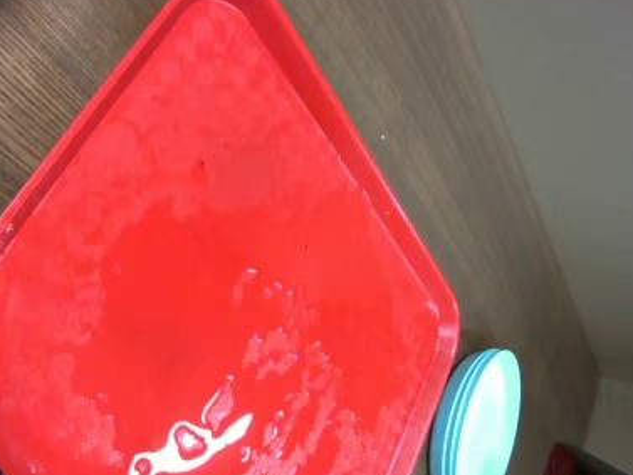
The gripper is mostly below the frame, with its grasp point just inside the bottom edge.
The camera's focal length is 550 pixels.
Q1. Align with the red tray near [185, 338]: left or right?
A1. left

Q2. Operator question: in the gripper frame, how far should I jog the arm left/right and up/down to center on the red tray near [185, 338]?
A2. left: 4.6 centimetres / down: 9.1 centimetres

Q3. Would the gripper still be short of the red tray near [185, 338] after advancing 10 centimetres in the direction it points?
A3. yep

